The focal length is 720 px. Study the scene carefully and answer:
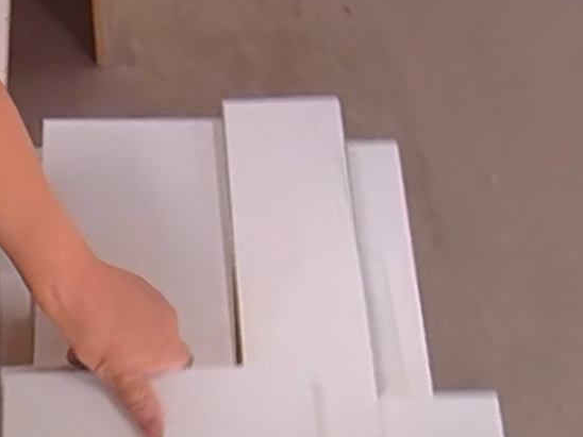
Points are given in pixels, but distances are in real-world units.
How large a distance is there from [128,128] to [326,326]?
238mm

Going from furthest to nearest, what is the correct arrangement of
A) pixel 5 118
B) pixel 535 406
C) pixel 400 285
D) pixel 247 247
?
pixel 535 406, pixel 400 285, pixel 247 247, pixel 5 118

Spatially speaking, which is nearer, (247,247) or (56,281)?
(56,281)

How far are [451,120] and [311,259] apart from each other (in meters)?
1.00

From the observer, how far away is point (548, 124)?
1.47 m

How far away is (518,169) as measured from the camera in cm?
145.2

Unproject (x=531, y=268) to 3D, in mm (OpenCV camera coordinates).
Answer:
(392, 89, 1365)

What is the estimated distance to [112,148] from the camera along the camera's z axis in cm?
61.4

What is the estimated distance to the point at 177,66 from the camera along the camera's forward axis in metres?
1.42

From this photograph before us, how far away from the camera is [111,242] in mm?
586

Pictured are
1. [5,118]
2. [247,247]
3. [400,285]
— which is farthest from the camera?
[400,285]

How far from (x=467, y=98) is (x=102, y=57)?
71.4 cm

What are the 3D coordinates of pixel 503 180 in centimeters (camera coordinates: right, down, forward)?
(36.7, -6.7, 145.0)

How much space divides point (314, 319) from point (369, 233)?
126mm

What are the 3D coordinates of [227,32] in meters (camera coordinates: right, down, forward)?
(-0.137, -0.367, 1.459)

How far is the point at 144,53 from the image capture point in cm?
141.0

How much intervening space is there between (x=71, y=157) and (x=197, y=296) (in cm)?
16.3

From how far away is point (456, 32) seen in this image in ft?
5.22

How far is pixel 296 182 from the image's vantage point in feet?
2.00

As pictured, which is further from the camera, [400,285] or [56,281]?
[400,285]

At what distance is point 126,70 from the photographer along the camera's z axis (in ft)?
4.62

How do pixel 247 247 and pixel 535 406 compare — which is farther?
pixel 535 406

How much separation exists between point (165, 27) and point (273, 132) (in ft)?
2.95
